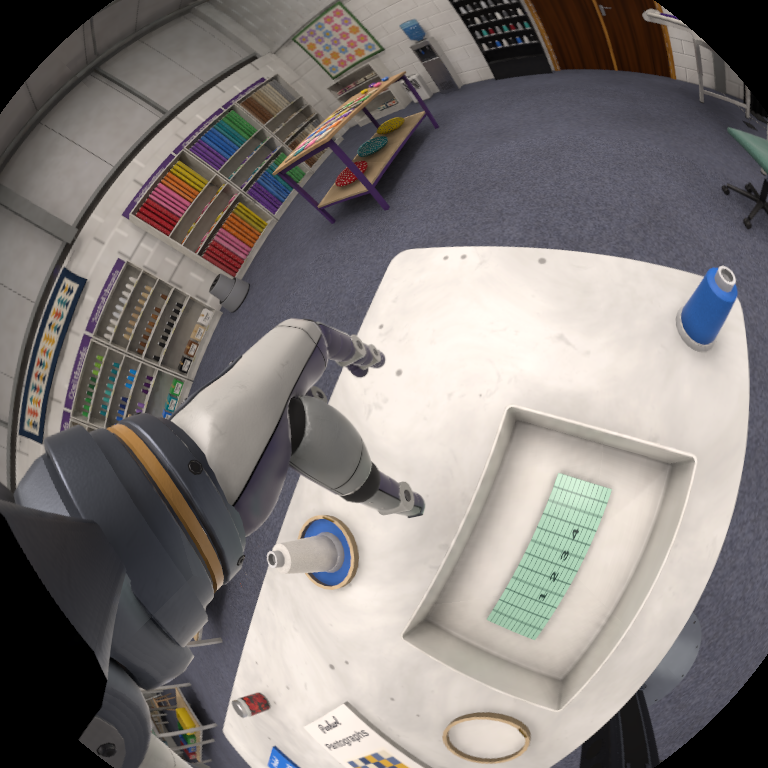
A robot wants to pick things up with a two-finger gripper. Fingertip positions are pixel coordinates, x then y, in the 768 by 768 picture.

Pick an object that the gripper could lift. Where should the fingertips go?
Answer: [[690, 278], [741, 313]]

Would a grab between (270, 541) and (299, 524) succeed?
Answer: No

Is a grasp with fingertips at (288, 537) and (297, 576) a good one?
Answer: Yes

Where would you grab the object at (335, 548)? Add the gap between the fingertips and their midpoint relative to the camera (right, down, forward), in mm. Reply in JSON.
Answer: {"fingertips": [[286, 529], [295, 584]], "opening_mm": 85, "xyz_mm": [-134, 248, 337]}

